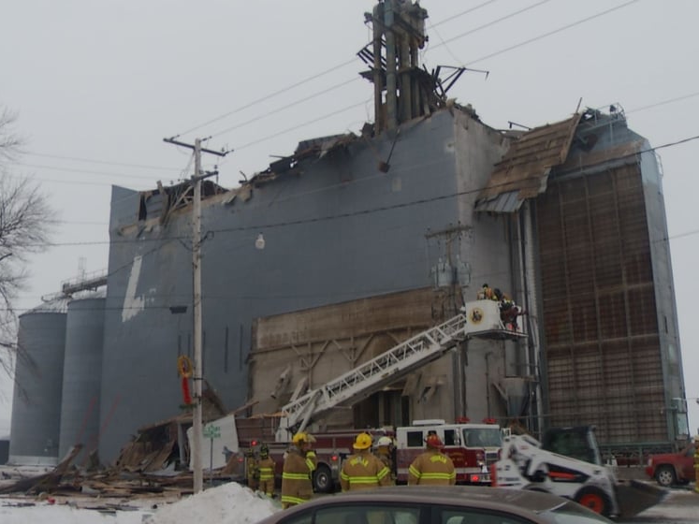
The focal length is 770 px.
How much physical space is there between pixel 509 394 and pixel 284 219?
14.8 meters

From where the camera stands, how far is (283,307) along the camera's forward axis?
127 feet

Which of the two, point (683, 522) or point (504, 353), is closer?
point (683, 522)

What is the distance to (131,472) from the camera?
36.2 m

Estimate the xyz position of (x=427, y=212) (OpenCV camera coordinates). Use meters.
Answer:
(3.40, -2.15, 33.80)

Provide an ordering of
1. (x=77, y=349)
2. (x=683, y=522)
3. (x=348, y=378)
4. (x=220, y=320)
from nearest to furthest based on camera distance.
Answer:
(x=683, y=522) < (x=348, y=378) < (x=220, y=320) < (x=77, y=349)

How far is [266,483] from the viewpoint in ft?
51.1

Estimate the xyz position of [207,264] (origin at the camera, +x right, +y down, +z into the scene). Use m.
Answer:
(-8.02, 0.13, 43.14)

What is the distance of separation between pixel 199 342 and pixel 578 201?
19397mm

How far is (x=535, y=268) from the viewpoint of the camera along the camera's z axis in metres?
34.3

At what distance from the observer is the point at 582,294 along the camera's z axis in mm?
32758

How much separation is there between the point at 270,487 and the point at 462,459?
6952 mm

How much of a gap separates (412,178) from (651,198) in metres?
10.1

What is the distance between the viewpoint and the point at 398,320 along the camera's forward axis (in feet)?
108

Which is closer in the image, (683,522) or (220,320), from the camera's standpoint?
(683,522)

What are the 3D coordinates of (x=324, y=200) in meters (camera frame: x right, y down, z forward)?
(-1.27, -3.06, 38.35)

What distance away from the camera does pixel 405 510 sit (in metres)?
5.18

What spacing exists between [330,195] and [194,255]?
1624cm

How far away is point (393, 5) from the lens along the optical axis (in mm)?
39297

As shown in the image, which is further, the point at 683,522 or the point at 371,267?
the point at 371,267

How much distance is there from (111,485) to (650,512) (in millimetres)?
18958

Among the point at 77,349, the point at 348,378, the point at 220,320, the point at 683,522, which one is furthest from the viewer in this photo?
the point at 77,349

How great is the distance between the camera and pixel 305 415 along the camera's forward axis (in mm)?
27997
